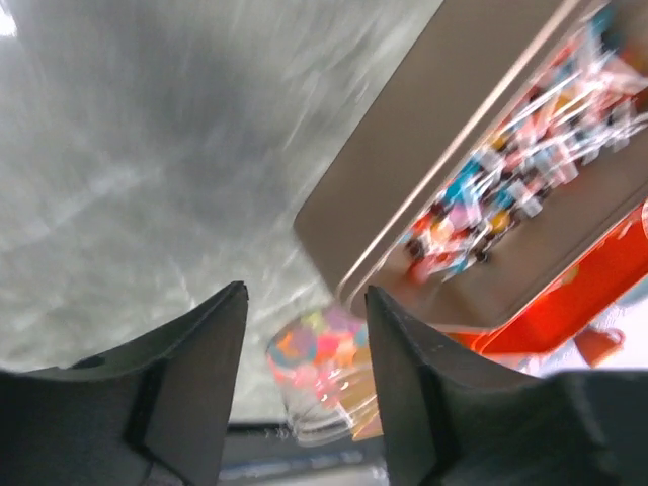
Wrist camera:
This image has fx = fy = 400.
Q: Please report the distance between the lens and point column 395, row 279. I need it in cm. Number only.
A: 27.8
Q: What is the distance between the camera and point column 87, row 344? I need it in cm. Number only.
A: 21.3
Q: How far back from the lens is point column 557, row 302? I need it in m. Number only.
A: 0.418
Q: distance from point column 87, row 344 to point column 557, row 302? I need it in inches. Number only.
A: 16.9
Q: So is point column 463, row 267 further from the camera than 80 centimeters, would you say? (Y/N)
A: N.
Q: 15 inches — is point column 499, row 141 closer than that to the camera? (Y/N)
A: Y.
